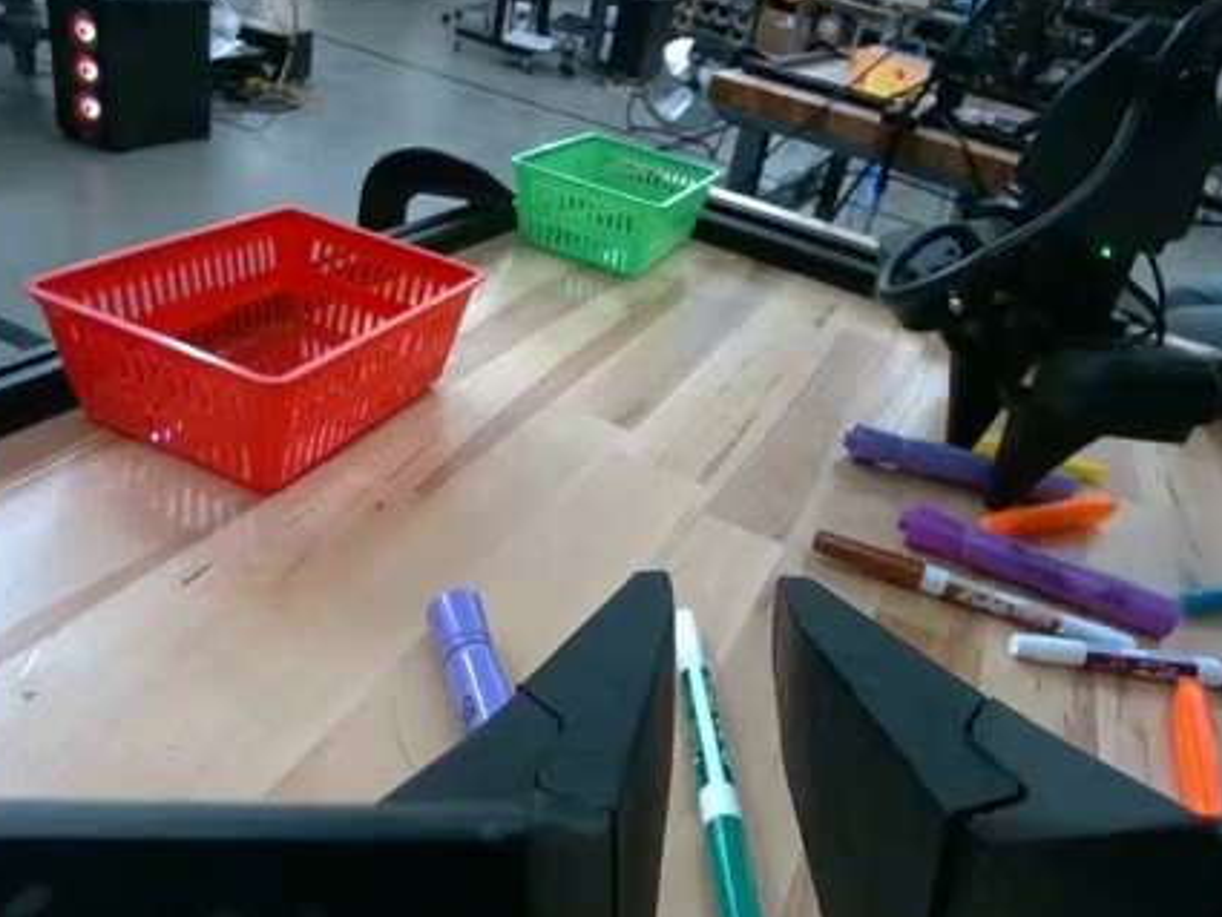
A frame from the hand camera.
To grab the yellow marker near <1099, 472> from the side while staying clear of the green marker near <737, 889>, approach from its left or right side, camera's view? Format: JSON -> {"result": "right"}
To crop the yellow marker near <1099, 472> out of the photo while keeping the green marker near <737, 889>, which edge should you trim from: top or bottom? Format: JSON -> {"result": "top"}
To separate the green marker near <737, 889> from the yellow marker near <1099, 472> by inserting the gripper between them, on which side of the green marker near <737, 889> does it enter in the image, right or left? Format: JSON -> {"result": "right"}
